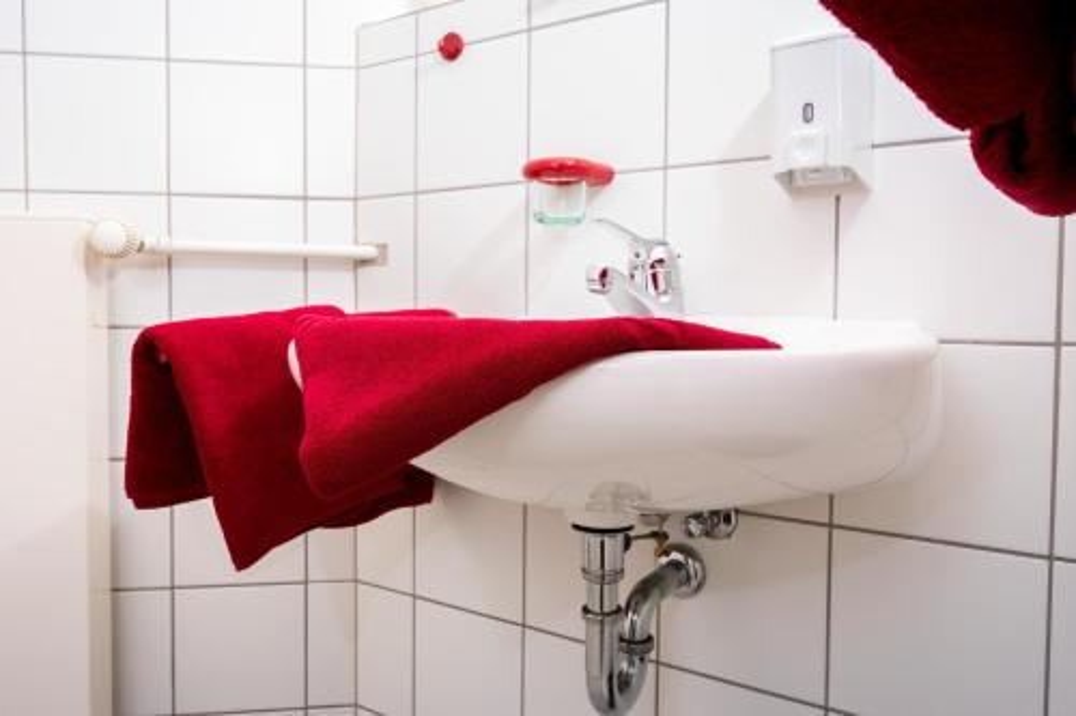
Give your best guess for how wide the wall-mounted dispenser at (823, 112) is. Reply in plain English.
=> I'd say 0.11 m.
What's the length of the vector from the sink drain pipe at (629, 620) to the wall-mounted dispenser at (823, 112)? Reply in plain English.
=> That's roughly 0.63 m.
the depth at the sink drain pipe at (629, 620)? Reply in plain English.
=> That's 1.29 m.
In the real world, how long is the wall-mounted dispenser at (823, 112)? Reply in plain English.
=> Estimated 0.17 m.
